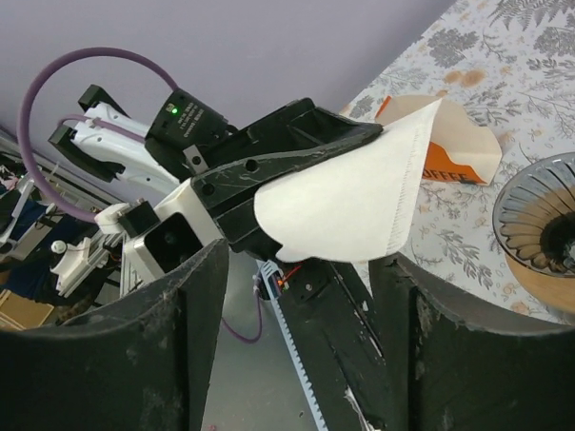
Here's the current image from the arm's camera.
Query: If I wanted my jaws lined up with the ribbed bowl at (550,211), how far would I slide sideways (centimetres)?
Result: 22.6 to the right
